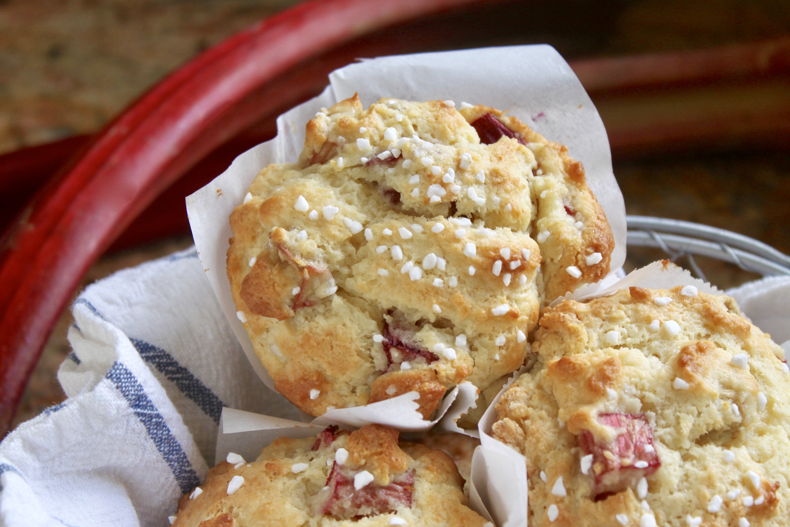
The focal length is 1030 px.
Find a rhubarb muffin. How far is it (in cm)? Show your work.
Position in the image: (407, 250)
Edge pixels: (237, 314), (588, 187)
Apparent size = √((588 - 237)² + (314 - 187)²) = 373 px
Real size ≈ 8.0 cm
Depth = focal length · real size / apparent size = 1030 · 8.0 / 373 = 22.1 cm
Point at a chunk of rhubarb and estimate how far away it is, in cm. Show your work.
Position in the image: (366, 494)
Edge pixels: (328, 495), (411, 493)
Apparent size = √((411 - 328)² + (495 - 493)²) = 83 px
Real size ≈ 1.7 cm
Depth = focal length · real size / apparent size = 1030 · 1.7 / 83 = 21.1 cm
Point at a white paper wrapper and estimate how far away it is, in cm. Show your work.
Position in the image: (420, 80)
Edge pixels: (189, 209), (581, 86)
Apparent size = √((581 - 189)² + (209 - 86)²) = 411 px
Real size ≈ 10.5 cm
Depth = focal length · real size / apparent size = 1030 · 10.5 / 411 = 26.3 cm
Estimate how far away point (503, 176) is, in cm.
22.4
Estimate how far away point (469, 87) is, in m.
0.27
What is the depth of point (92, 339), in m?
0.24
